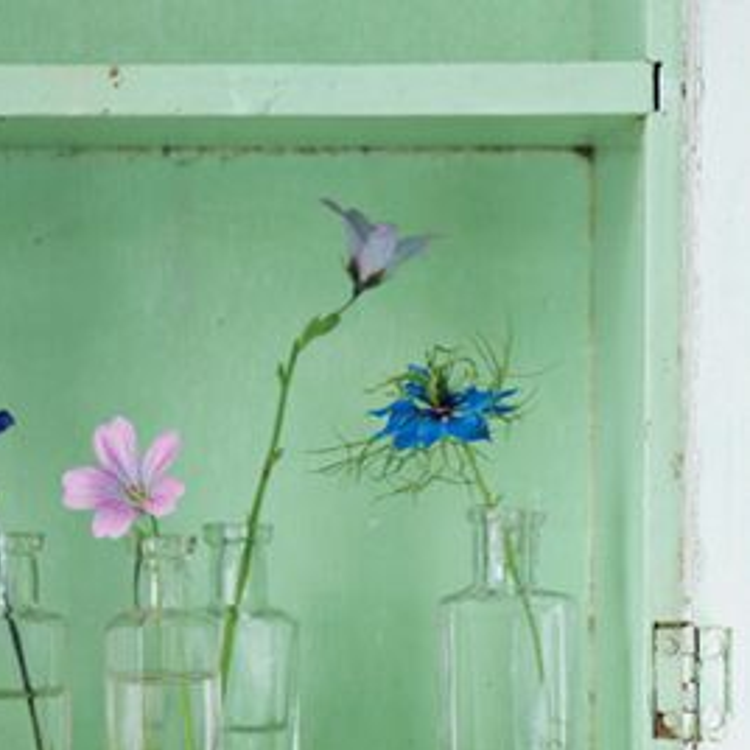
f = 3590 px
The distance between the lens and the green stem @ (270, 474) is 1.157 m.
From the viewpoint of this photo, the spot at (205, 102) is 1.080 m away.
The horizontal wooden beam @ (107, 93) has a depth from the camera of 1.080 m.
A straight line from the clear glass bottle @ (510, 701) to the green stem @ (270, 474) would be 0.109 m long.
Along the camera's viewing axis, the clear glass bottle @ (510, 701) is 1.116 m out.
Looking through the camera, the flower stem @ (15, 631) is about 1.124 m away.
